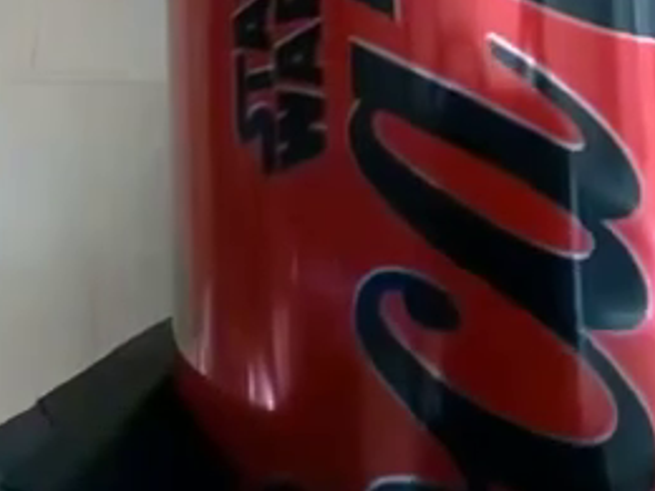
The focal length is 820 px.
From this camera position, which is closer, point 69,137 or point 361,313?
point 361,313

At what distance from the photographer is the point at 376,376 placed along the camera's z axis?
0.066 meters

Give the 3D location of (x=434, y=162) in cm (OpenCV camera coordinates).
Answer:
(0.9, -0.7, 6.5)

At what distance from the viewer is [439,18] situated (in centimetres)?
6.5

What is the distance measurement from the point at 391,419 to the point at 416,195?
18 mm

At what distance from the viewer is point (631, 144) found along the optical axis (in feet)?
0.210

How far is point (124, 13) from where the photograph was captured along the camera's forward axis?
135mm

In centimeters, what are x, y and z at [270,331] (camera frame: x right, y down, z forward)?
(-0.5, 0.7, 7.1)

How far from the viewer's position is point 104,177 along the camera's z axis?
135 mm

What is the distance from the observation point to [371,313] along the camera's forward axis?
6.6 cm

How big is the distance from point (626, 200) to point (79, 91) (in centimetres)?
10.0

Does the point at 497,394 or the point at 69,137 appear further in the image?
the point at 69,137

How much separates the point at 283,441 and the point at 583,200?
0.032m

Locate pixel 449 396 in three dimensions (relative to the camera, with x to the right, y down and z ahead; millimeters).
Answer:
(10, 12, 65)

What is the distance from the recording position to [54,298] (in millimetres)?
136

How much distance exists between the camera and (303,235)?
0.226 feet

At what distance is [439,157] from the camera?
65mm

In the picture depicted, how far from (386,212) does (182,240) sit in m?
0.024
